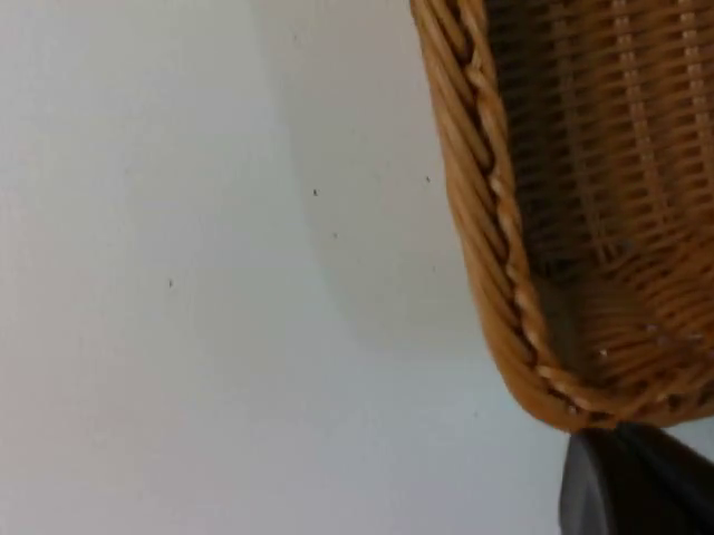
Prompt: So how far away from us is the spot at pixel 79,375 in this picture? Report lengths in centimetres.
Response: 21.2 centimetres

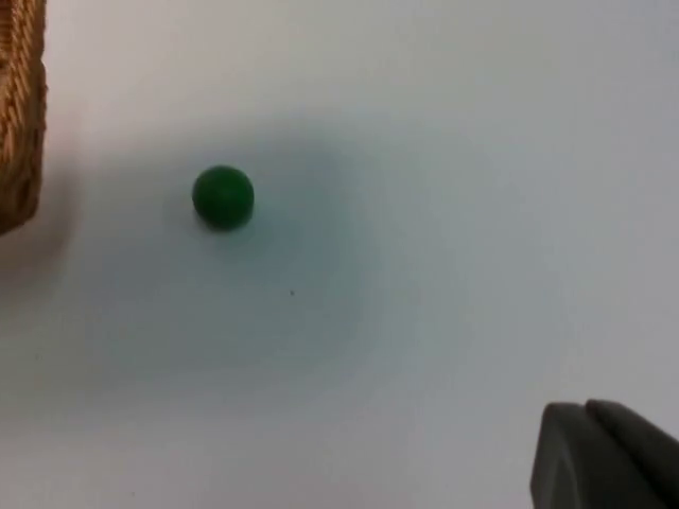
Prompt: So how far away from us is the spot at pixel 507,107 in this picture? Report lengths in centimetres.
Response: 53.0 centimetres

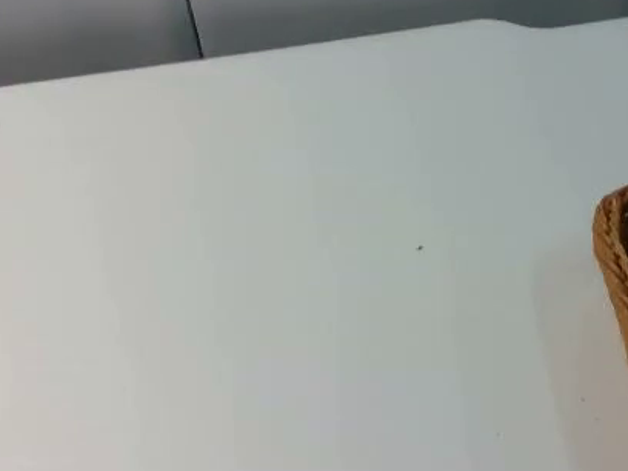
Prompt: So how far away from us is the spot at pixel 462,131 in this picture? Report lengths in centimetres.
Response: 71.7 centimetres

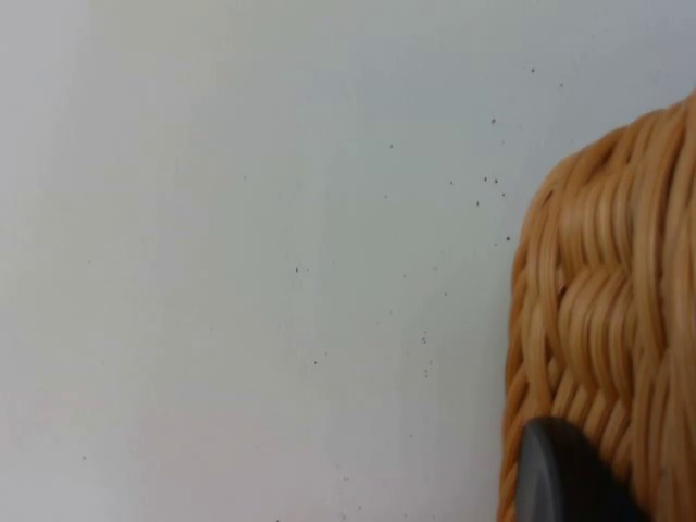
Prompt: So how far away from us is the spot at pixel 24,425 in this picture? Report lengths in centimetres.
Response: 16.5 centimetres

